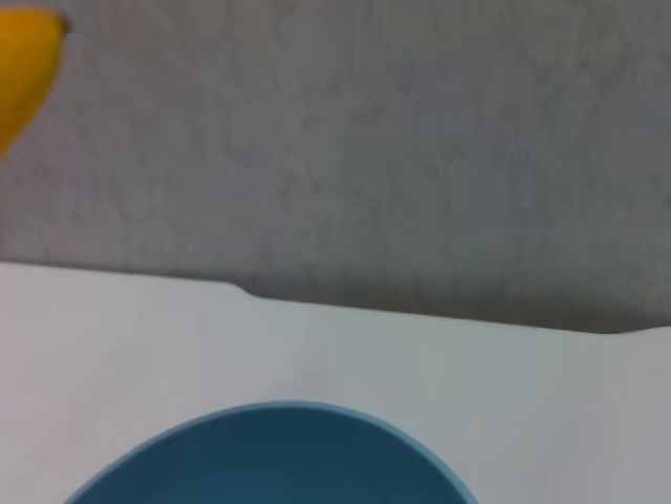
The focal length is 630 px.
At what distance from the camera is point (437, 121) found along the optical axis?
512mm

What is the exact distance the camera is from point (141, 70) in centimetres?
62.3

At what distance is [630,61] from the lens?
439mm

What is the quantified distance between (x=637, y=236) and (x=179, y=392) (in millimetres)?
365

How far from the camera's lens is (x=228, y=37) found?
566 millimetres

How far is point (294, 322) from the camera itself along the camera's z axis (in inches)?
22.41

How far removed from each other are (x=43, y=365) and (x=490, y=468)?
0.382 m

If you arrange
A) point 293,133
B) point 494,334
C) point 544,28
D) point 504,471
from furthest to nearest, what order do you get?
point 293,133, point 494,334, point 544,28, point 504,471

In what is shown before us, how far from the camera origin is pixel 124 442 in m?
0.435

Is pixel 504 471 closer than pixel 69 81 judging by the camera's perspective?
Yes

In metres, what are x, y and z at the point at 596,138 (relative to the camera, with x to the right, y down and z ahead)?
(0.185, -0.084, 0.467)

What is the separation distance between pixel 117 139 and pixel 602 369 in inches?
20.18

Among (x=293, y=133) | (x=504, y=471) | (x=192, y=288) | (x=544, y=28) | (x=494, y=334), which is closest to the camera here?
(x=504, y=471)

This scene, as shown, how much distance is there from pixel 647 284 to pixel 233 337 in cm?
34.0

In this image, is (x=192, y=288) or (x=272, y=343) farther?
(x=192, y=288)

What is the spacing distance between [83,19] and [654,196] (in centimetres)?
54.1

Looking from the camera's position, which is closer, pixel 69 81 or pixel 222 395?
pixel 222 395

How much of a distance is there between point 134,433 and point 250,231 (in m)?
0.251

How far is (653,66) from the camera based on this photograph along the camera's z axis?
0.435 metres

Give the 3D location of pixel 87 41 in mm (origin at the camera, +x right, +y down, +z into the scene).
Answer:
(-253, -210, 637)

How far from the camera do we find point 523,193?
1.657 feet

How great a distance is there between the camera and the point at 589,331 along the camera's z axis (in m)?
0.529

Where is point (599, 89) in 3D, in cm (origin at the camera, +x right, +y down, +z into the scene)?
(18.2, -11.6, 45.4)
